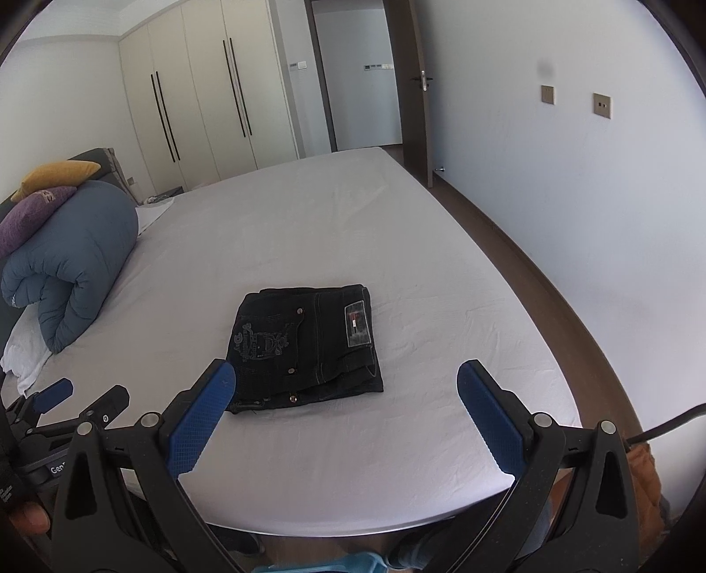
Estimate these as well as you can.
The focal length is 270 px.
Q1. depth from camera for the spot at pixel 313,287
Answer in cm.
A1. About 62.3 centimeters

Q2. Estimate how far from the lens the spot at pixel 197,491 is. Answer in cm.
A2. About 30.1 centimeters

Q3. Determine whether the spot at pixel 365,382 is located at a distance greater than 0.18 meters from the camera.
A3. Yes

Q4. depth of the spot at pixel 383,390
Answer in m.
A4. About 0.416 meters

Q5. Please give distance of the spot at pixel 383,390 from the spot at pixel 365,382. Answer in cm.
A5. About 3.9 centimeters

